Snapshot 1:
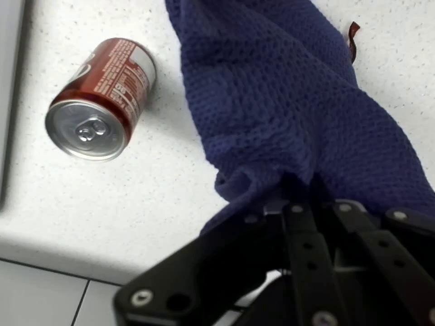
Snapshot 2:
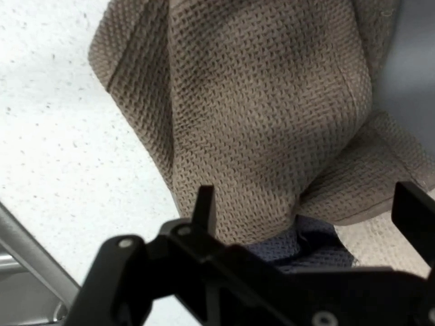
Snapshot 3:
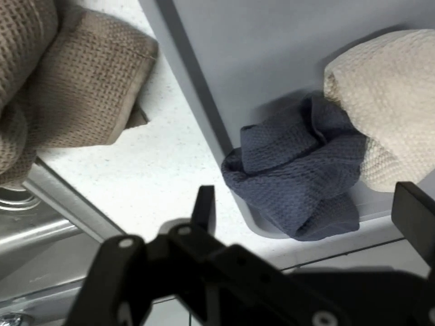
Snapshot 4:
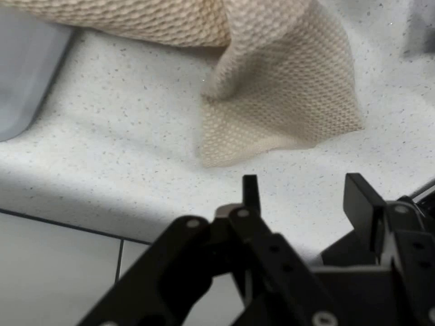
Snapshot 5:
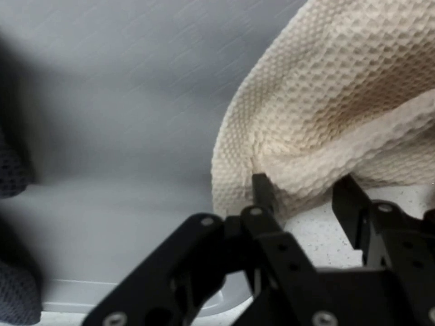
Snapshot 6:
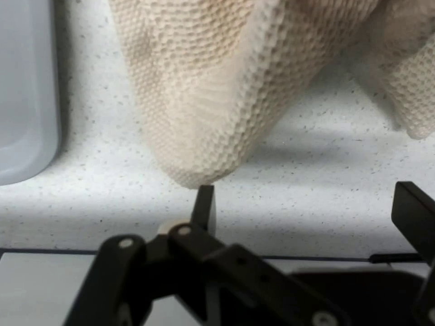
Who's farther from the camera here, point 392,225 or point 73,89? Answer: point 392,225
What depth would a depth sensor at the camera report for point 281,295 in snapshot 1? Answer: 3.4 inches
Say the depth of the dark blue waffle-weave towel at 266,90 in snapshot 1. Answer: 5.4 inches
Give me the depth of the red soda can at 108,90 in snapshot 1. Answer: 9.1 inches
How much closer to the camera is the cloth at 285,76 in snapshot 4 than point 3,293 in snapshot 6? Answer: 1.8 inches
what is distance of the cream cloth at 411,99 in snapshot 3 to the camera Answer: 9.3 inches
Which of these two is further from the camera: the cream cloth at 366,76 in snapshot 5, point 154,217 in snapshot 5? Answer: point 154,217 in snapshot 5
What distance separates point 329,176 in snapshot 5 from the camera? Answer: 5.7 inches
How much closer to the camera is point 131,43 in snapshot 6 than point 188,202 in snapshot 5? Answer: 1.7 inches
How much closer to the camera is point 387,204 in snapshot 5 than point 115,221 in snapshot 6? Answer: 6.7 inches
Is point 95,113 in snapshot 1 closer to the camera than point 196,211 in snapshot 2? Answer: no
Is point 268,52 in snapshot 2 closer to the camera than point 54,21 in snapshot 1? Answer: yes
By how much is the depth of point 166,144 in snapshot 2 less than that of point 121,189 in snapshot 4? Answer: 5.6 inches
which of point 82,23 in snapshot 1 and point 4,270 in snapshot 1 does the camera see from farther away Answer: point 4,270 in snapshot 1
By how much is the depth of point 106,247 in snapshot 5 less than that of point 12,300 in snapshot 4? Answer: 3.5 inches
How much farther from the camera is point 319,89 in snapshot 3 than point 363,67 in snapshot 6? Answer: 4.0 inches
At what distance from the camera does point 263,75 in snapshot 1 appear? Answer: 5.5 inches
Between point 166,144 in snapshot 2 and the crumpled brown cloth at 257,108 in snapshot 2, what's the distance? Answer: 2.7 inches
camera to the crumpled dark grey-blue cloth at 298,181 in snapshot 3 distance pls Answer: 10.9 inches
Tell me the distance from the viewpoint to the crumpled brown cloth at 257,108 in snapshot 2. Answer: 7.9 inches
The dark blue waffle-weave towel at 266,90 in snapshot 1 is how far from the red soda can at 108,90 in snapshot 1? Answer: 5.3 inches
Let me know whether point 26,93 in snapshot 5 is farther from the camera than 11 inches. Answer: no
